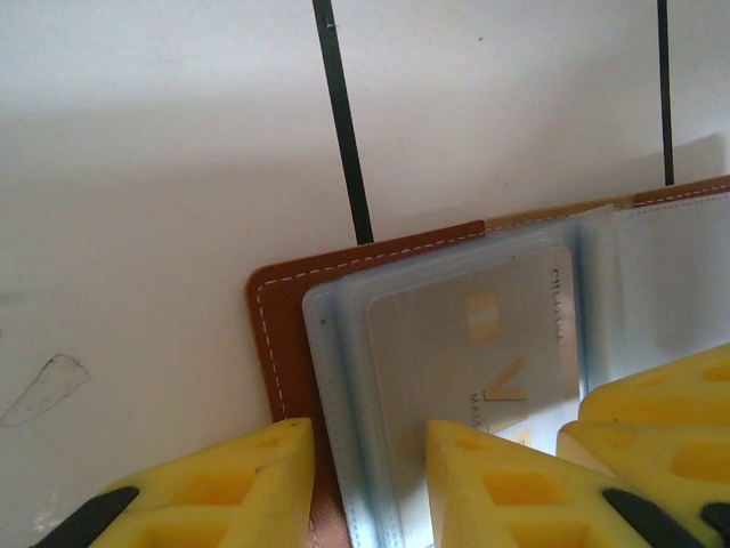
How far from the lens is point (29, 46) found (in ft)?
0.24

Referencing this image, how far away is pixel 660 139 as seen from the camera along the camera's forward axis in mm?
130

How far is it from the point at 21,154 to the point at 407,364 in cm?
7.8

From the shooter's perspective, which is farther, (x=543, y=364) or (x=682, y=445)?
(x=543, y=364)

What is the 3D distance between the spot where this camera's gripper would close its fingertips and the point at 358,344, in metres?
0.02

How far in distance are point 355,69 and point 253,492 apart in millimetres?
81

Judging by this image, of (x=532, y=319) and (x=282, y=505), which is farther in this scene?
(x=532, y=319)

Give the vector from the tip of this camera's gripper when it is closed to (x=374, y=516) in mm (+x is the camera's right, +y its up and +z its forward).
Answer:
(1, -18, 3)

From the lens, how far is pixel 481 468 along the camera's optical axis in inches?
2.72

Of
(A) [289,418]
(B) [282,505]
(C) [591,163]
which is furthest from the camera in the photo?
(C) [591,163]

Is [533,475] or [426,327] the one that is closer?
[533,475]

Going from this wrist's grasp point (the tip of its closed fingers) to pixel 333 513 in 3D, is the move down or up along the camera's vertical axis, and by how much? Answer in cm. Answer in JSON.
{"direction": "down", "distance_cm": 1.9}

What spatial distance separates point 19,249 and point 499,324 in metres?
0.09

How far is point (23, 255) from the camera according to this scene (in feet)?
0.25

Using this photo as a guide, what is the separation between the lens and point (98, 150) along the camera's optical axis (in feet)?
0.26

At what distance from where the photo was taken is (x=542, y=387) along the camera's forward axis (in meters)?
0.11

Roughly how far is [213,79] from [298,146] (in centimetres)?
2.0

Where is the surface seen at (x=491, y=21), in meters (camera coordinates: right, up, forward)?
(0.030, 0.060, 0.104)

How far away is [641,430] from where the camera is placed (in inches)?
3.06

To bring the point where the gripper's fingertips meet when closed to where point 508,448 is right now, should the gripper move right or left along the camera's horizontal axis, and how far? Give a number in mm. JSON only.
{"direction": "right", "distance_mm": 23}

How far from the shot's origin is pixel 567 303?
0.353 feet

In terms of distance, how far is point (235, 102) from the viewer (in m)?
0.09

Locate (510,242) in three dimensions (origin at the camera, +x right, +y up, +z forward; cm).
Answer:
(3.3, 0.8, 10.0)

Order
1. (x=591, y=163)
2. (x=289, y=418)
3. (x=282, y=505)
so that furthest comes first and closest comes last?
(x=591, y=163) > (x=289, y=418) > (x=282, y=505)

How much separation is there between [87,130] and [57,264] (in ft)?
0.08

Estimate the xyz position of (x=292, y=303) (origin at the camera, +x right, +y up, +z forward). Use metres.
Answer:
(-0.014, -0.005, 0.092)
